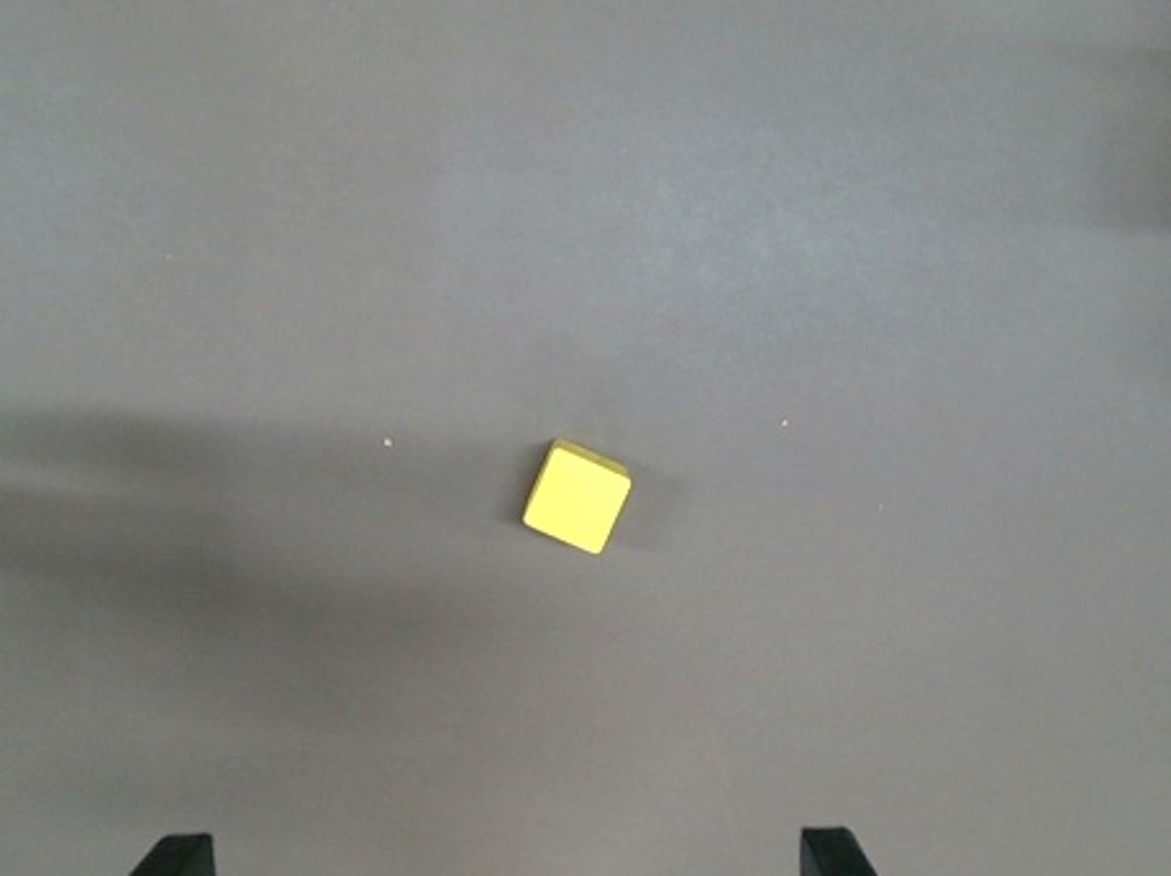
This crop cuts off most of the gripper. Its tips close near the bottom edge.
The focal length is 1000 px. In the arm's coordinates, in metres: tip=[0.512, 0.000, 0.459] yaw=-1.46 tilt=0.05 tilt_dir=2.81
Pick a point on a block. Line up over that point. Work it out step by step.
Block: pixel (580, 498)
Spot straight below the gripper: (563, 479)
Error right in the picture ≈ 0.009 m
Error up in the picture ≈ -0.011 m
Picture right, in the arm's axes = (cos(yaw), sin(yaw)) = (cos(-1.46), sin(-1.46)) = (0.111, -0.994)
Picture up, in the arm's axes = (-sin(yaw), cos(yaw)) = (0.994, 0.111)
Move = error right × picture right + error up × picture up = 0.009 × (0.111, -0.994) + (-0.011) × (0.994, 0.111) = (-0.010, -0.010) m
New position = tip + move = (0.512, 0.000) + (-0.010, -0.010) = (0.502, -0.010) m
Length of the move = √((-0.010)² + (-0.010)²) = 0.014 m
Already lined up (within 0.02 m)? 0.014 < 0.02, so yes
